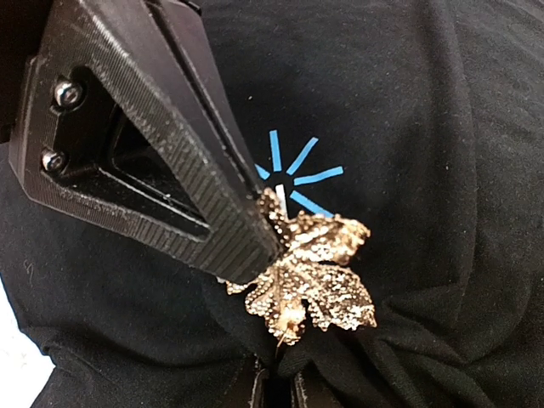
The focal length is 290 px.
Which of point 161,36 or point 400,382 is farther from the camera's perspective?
point 400,382

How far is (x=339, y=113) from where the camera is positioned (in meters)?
0.127

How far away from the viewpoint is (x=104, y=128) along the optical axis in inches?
2.79

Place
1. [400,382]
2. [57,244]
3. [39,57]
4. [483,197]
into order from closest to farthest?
[39,57], [400,382], [483,197], [57,244]

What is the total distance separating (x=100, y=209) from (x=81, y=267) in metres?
0.080

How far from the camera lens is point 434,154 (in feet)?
0.367

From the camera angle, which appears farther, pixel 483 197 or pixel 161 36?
pixel 483 197

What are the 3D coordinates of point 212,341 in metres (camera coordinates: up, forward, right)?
(-0.052, 0.099, -0.023)

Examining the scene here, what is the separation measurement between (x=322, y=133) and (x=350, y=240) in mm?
76

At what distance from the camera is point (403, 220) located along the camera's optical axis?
10.5 cm

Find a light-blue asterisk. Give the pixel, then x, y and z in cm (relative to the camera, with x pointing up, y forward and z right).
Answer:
[290,169], at (1.4, 12.1, 0.7)

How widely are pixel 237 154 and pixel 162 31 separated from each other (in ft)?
0.130

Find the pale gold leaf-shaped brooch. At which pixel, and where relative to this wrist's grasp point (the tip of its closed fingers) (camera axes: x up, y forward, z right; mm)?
(315, 272), offset (36, -27, 9)

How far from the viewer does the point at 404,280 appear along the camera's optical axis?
0.096 metres

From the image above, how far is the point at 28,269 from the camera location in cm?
12.7

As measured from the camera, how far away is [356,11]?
0.511 ft

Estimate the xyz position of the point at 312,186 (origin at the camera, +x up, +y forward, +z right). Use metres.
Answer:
(0.006, 0.117, 0.016)

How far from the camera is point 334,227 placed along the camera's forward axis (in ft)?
0.202

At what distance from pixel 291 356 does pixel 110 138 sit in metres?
0.086
